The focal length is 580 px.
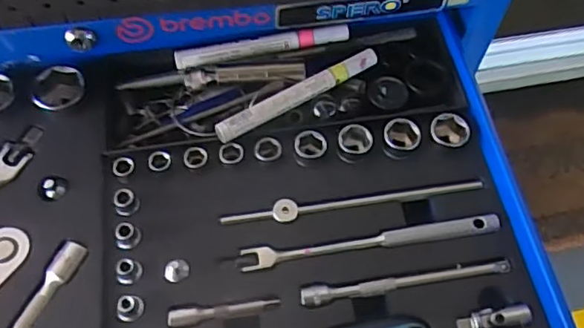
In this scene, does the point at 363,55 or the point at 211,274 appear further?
the point at 363,55

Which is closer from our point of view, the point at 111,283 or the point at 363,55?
the point at 111,283

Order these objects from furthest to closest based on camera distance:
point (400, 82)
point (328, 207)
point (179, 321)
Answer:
point (400, 82)
point (328, 207)
point (179, 321)

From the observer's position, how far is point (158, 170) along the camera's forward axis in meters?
0.424

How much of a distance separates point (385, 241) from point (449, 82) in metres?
0.147

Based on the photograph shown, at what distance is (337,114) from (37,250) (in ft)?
0.788

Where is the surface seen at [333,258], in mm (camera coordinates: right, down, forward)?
(29, 66, 402)

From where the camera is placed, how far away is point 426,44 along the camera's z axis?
49.0 centimetres

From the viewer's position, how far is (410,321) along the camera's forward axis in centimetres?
38.0

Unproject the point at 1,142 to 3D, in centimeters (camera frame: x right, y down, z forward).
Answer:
(-21.7, -1.6, 43.4)

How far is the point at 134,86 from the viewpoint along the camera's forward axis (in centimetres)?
46.2

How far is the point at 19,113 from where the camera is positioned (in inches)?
17.53

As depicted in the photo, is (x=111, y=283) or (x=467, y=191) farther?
(x=467, y=191)

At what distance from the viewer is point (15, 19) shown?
1.280 feet

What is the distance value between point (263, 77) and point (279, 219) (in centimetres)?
11.3

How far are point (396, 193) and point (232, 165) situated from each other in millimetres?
123

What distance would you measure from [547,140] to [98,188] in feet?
4.159

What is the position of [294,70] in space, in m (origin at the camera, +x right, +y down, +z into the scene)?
(0.002, -0.072, 0.450)

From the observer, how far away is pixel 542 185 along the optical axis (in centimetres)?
136.8

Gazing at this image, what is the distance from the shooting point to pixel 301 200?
42.2cm

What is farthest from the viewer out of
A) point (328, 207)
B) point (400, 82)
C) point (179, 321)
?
point (400, 82)

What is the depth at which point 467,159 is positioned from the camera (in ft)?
1.452
